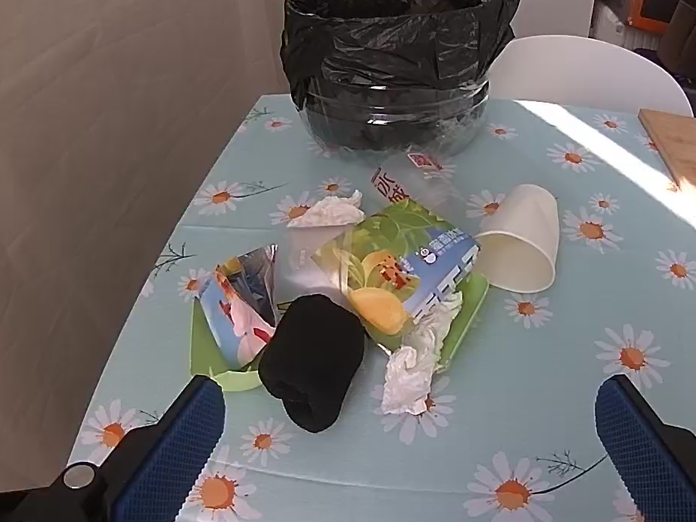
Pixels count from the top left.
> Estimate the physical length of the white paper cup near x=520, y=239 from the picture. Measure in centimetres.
I'd guess 10.0 centimetres.
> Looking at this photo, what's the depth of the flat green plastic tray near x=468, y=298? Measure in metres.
It's about 0.362 metres away.
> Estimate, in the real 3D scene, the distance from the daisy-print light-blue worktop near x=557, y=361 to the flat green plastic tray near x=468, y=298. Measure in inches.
I'd say 3.5 inches.
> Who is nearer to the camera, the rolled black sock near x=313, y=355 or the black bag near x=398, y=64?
The rolled black sock is in front.
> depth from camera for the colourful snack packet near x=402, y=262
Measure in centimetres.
I'd estimate 33.8 centimetres.
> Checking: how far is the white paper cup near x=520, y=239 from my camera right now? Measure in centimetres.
I'd say 37.6 centimetres.
